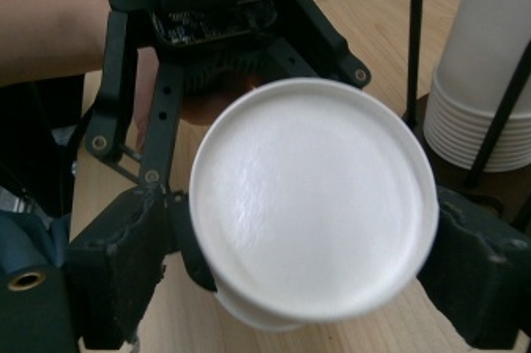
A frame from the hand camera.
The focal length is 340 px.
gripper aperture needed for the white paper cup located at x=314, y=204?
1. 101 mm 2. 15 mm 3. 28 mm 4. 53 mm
4
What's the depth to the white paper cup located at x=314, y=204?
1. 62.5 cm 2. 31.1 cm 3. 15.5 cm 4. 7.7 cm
4
